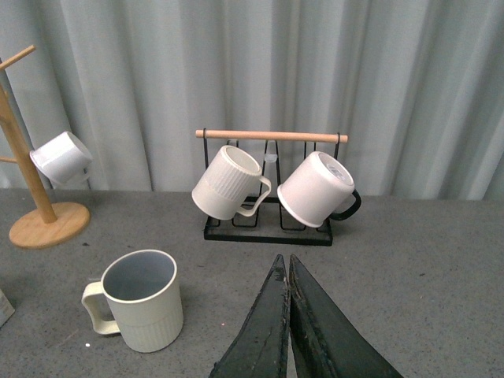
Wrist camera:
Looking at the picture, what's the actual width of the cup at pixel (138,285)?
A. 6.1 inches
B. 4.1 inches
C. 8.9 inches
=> B. 4.1 inches
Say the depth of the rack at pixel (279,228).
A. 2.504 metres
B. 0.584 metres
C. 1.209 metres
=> B. 0.584 metres
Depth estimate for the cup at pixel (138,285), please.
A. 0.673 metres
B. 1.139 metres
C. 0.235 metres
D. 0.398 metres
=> D. 0.398 metres
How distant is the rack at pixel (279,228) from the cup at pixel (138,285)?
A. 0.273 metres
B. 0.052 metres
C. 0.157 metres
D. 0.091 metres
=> A. 0.273 metres
